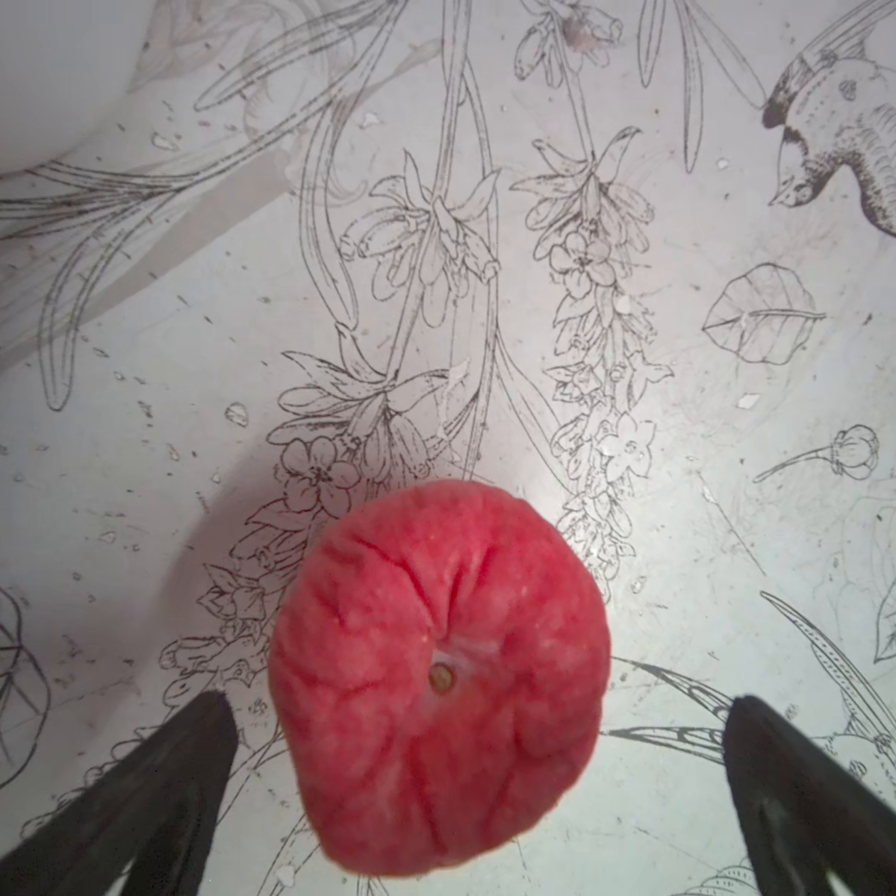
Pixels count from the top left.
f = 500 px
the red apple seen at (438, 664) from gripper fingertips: 15 mm
